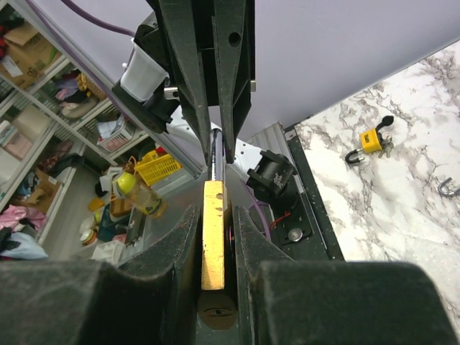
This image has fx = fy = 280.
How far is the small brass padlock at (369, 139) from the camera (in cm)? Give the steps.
Physical size ≈ 4.9 cm
Edges: (364, 132), (378, 150)
Apparent size = √((378 - 364)² + (150 - 132)²) = 23 px
Distance from the camera = focal length · physical size / apparent size = 280 · 4.9 / 23 = 59.7 cm
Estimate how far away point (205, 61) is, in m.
0.194
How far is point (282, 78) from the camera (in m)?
0.739
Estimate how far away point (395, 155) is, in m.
0.561
